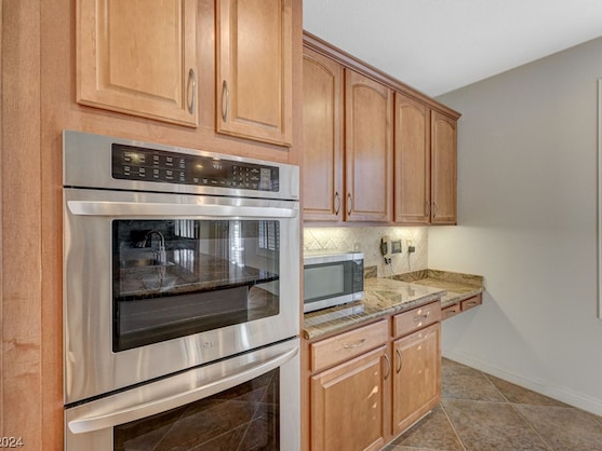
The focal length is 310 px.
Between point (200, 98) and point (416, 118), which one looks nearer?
point (200, 98)

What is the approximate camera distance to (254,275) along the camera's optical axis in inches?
44.8

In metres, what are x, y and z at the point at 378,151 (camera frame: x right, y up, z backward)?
(0.55, 0.52, -2.13)

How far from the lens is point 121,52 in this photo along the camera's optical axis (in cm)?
88

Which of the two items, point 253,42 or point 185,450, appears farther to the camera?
point 253,42

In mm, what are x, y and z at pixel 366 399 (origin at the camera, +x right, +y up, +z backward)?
(354, -934, -1630)

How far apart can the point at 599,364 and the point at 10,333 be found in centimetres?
321

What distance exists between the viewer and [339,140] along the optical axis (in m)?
1.89

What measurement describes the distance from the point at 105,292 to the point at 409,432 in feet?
6.84

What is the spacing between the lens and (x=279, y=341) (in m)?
1.21

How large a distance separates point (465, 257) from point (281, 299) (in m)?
2.35

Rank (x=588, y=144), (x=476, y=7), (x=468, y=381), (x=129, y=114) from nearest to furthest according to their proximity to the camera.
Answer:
(x=129, y=114) → (x=476, y=7) → (x=588, y=144) → (x=468, y=381)

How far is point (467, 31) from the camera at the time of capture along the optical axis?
1988 millimetres

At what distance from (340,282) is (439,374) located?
1.13 m

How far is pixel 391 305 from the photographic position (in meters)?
1.76

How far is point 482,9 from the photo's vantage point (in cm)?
177

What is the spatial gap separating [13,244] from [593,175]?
10.2ft

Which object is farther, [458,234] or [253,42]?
[458,234]

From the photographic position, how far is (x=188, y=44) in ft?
3.27

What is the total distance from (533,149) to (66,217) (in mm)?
3025

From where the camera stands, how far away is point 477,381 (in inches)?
103

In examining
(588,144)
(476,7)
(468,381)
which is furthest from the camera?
(468,381)

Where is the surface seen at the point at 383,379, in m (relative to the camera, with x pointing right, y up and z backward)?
(0.46, -0.86, -1.71)
